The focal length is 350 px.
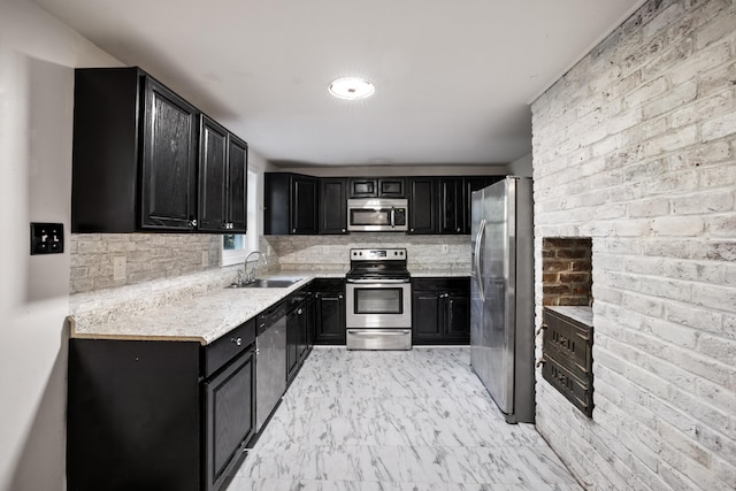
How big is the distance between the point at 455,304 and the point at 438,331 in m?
0.40

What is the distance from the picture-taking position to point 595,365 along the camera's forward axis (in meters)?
1.77

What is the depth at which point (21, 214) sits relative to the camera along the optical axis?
1396 mm

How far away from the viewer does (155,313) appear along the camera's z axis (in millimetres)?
2047

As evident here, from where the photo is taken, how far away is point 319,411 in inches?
107

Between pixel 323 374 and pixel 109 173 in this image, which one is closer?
pixel 109 173

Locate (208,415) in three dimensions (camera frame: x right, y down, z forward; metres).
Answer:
(-0.74, 0.79, 1.62)

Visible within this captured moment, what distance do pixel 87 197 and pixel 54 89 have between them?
475 millimetres

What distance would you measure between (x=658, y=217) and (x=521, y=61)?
3.67 ft

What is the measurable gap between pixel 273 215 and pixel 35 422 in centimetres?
317

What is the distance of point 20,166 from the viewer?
139 centimetres

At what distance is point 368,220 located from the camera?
4.59 meters

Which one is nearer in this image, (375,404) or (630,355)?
(630,355)

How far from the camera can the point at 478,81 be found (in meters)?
2.19

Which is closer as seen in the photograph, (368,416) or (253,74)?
(253,74)

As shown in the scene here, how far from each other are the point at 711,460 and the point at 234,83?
2.84m

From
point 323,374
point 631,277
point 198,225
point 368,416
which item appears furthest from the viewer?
point 323,374

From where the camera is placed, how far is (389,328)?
4223 millimetres

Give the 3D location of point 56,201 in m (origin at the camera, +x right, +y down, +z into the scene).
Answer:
(-1.38, -0.19, 1.55)

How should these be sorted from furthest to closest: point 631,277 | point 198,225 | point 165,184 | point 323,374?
1. point 323,374
2. point 198,225
3. point 165,184
4. point 631,277

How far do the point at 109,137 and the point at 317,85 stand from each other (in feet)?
3.92

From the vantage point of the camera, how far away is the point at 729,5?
1106 mm

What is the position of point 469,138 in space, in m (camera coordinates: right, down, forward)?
(1.01, -1.06, 3.48)
